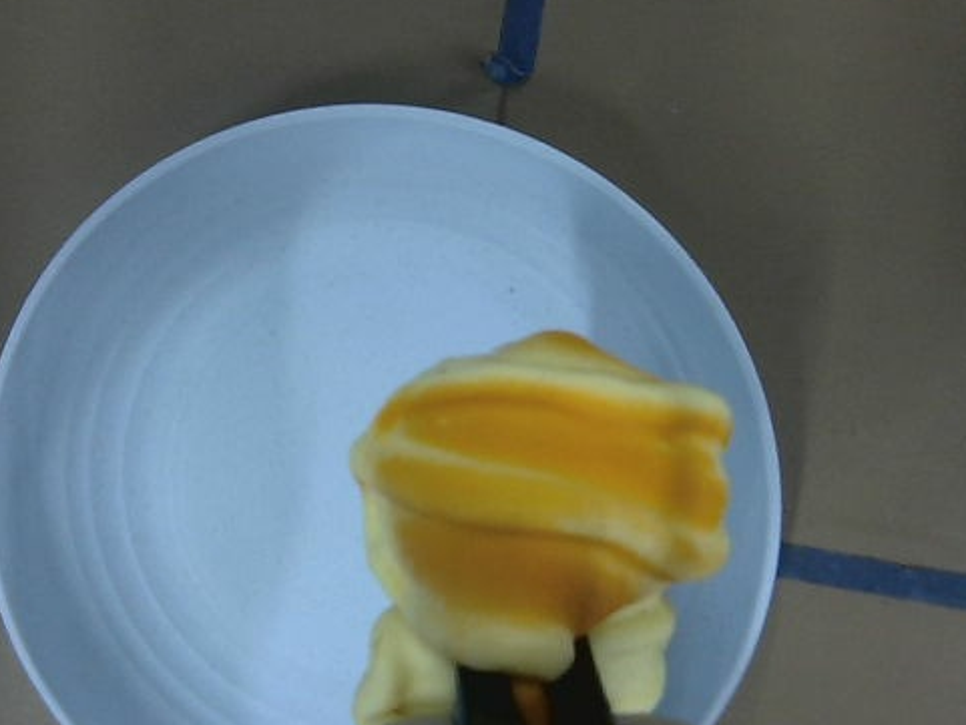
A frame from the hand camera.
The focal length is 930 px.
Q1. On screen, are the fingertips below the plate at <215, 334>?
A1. yep

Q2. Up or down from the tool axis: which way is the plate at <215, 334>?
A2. up

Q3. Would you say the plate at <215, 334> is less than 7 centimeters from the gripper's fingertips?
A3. nope

